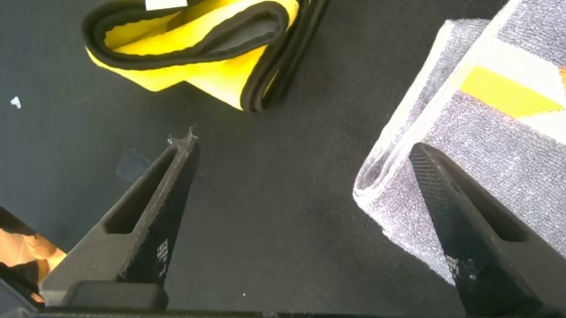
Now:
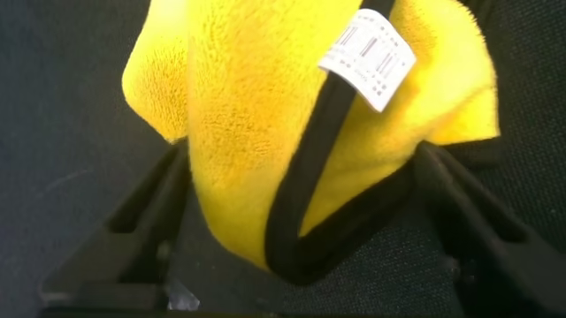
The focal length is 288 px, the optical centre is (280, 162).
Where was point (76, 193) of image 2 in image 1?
[89, 112]
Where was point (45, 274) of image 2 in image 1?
[68, 166]
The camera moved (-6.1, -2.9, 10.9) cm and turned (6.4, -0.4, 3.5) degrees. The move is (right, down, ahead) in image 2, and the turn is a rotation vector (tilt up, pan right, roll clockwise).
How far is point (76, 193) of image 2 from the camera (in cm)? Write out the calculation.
Same point in image 1: (89, 112)
Lens distortion: small
Corrected for the turn = (89, 112) rotated by (-6.4, 0.4, -3.5) degrees = (92, 156)
Shift in y = 156 - 193 = -37 px
Pixels from centre = 156 - 162 = -6 px
Depth = (focal length × move down - pixels from centre × move ahead) / shift = (288 × (-2.9) - (-6) × 10.9) / (-37) = (-835.2 - (-65.4)) / (-37) = -769.8 / (-37) = 20.8 cm
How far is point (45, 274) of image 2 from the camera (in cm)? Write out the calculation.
Same point in image 1: (68, 166)
Lens distortion: small
Corrected for the turn = (68, 166) rotated by (-6.4, 0.4, -3.5) degrees = (71, 211)
Shift in y = 211 - 274 = -63 px
Pixels from centre = 211 - 162 = 49 px
Depth = (focal length × move down - pixels from centre × move ahead) / shift = (288 × (-2.9) - 49 × 10.9) / (-63) = (-835.2 - 534.1) / (-63) = -1369.3 / (-63) = 21.7 cm
